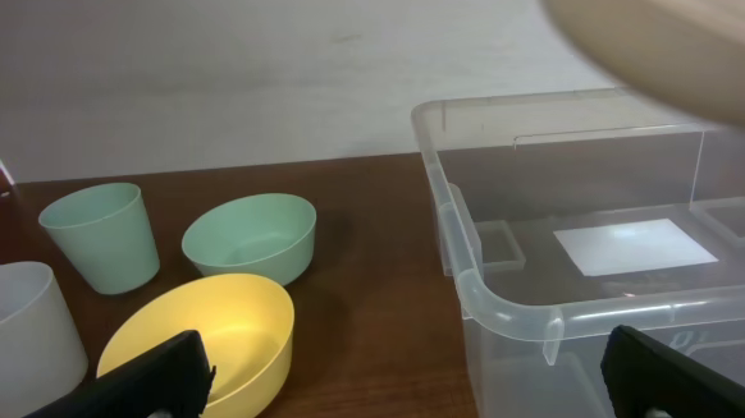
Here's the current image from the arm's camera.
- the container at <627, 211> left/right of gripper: Right.
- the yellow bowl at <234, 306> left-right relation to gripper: Left.
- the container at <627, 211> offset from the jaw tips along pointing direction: 324 mm.
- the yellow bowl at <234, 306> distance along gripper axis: 179 mm.
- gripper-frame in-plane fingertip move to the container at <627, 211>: Right by 232 mm, down by 130 mm.
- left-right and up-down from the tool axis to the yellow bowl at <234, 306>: Left by 135 mm, down by 138 mm.
